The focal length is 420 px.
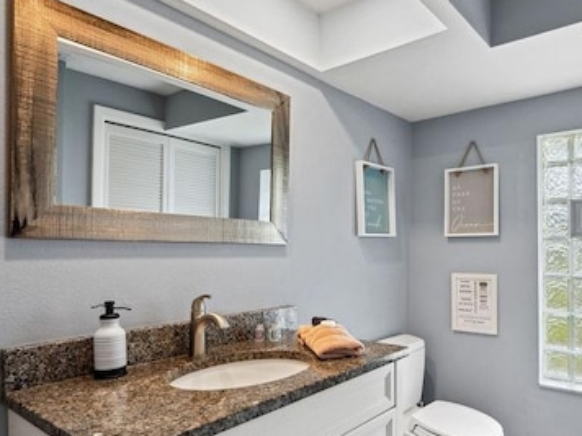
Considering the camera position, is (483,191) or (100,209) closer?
(100,209)

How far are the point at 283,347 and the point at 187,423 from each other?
678mm

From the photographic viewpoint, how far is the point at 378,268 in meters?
2.35

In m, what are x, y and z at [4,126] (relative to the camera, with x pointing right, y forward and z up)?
(-0.71, 1.28, 0.22)

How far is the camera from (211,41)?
1.71 metres

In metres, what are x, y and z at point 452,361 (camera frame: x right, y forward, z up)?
(0.96, 2.31, -0.86)

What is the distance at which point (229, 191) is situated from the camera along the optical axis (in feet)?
5.61

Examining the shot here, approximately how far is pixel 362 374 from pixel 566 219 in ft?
4.85

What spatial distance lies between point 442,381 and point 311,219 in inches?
51.4

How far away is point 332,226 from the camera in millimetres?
2107

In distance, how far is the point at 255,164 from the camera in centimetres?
180

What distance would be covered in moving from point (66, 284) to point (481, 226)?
6.39 feet

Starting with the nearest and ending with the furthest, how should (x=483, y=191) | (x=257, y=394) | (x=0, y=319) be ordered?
1. (x=257, y=394)
2. (x=0, y=319)
3. (x=483, y=191)

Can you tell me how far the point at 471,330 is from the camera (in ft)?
7.33

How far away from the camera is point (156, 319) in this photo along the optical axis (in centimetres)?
150

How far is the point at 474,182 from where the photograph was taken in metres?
2.32

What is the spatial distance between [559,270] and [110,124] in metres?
2.09

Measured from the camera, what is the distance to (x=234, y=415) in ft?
3.03

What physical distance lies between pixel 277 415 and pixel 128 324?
0.64 metres

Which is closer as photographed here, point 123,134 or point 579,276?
point 123,134

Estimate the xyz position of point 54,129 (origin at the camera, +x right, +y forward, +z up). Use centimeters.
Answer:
(-62, 134, 23)

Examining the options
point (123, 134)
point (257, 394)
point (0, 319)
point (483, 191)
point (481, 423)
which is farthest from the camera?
point (483, 191)

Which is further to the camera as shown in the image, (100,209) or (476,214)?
(476,214)
